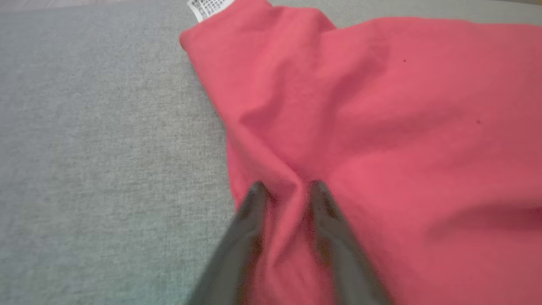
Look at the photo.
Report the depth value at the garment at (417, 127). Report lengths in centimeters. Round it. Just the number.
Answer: 10
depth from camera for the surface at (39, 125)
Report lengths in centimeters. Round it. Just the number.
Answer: 13
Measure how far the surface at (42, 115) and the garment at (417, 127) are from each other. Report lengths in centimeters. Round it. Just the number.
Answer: 19
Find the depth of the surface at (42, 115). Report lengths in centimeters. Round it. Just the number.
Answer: 14
